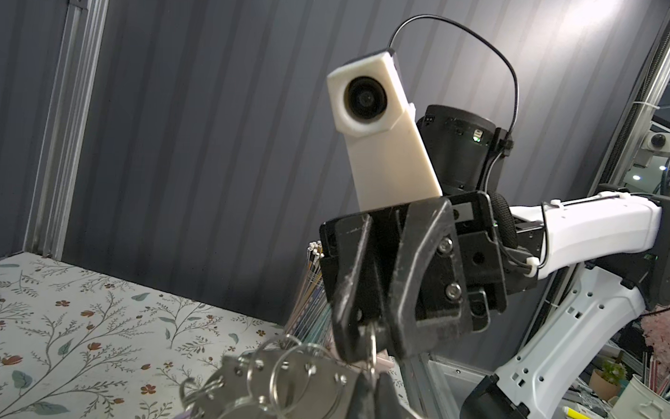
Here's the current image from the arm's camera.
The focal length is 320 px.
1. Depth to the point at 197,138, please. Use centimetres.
63.9 cm
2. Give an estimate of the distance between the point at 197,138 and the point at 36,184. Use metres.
0.281 m
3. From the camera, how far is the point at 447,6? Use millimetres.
576 mm
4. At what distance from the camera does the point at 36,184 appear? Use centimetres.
63.5 cm
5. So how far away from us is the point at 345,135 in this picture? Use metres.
0.177 m
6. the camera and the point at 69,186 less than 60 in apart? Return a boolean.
True
